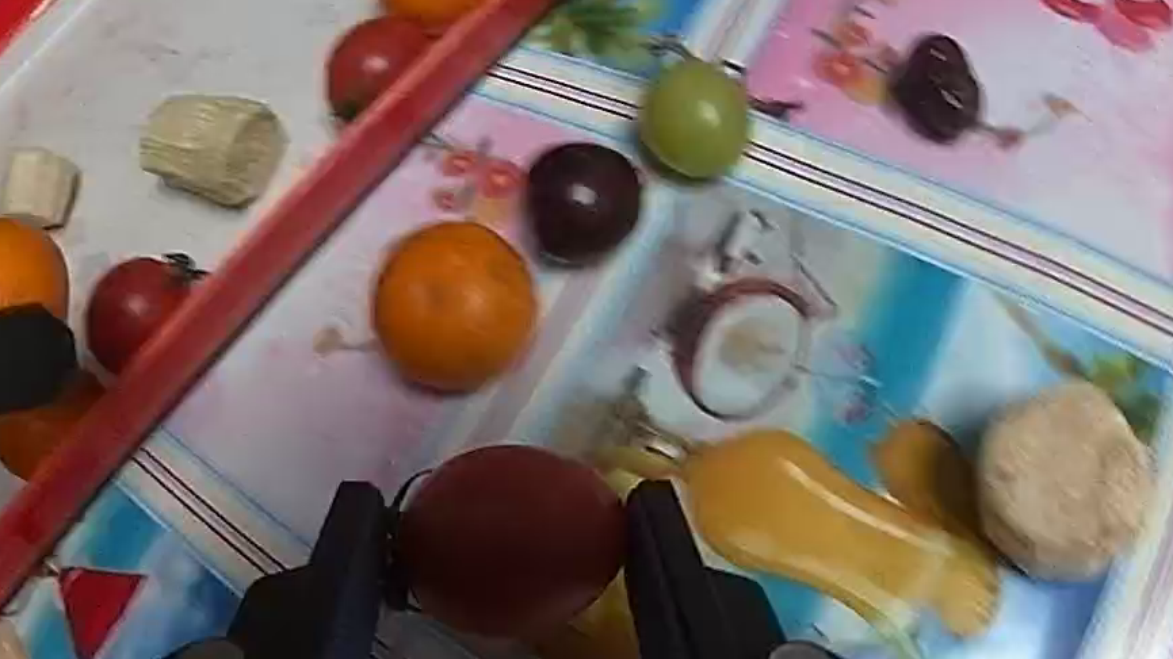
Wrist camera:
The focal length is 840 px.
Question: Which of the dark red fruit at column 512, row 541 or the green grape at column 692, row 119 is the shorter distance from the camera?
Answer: The dark red fruit is closer.

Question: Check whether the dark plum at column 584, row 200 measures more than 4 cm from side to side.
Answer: no

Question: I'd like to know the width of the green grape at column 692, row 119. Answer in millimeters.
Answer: It measures about 26 mm.

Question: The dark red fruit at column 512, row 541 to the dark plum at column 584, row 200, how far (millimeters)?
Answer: 89 mm or so.

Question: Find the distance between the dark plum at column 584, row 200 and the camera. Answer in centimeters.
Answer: 17.8 cm, roughly.

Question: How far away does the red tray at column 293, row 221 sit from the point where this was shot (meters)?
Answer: 0.197 m or so.

